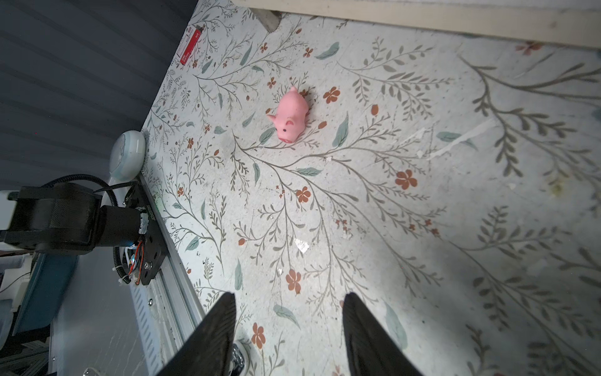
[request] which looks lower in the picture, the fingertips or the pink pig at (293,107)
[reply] the fingertips
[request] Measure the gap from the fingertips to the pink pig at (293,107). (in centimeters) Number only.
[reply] 16.1
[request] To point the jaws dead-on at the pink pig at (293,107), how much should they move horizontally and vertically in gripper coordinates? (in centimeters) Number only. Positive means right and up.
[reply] (0.6, 5.7)
